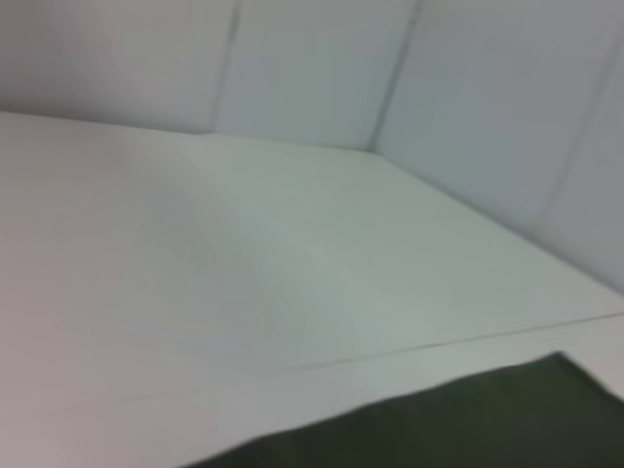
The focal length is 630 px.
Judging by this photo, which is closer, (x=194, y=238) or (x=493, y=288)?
(x=194, y=238)

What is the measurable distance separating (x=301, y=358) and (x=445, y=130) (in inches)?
30.14

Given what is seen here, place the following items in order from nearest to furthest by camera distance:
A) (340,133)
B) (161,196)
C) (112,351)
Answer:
(112,351), (161,196), (340,133)

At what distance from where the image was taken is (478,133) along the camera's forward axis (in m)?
1.109

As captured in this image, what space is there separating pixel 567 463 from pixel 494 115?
0.728 m

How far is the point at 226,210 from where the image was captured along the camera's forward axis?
741mm

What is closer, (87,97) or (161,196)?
(161,196)

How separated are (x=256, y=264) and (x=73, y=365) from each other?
0.814 feet

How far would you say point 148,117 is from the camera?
95.5 cm

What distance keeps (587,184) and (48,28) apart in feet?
2.620

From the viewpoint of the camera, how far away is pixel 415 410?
1.572 ft

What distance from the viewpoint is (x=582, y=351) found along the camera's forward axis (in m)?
0.688

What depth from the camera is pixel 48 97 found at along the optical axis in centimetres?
86.3

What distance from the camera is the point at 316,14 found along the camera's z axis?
1.058 meters

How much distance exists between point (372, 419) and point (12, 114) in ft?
2.099

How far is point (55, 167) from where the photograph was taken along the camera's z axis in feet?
2.313

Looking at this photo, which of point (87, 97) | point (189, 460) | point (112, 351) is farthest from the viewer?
point (87, 97)

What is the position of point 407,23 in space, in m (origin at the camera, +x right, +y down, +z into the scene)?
(0.179, -0.395, 1.187)

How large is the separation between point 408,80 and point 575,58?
32.5cm

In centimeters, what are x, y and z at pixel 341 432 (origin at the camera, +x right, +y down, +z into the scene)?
(2.0, 13.6, 43.0)

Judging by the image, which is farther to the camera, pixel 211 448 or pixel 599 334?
pixel 599 334

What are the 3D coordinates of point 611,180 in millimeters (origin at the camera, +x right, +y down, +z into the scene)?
(443, -79, 942)

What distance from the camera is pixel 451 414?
489mm
